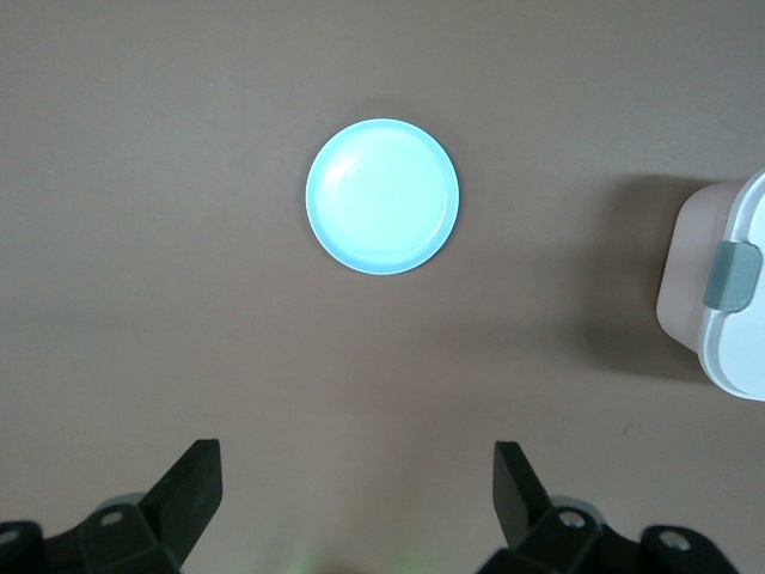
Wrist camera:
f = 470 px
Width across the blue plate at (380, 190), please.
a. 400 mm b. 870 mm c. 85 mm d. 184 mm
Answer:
d
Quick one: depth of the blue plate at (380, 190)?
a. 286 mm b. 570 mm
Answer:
b
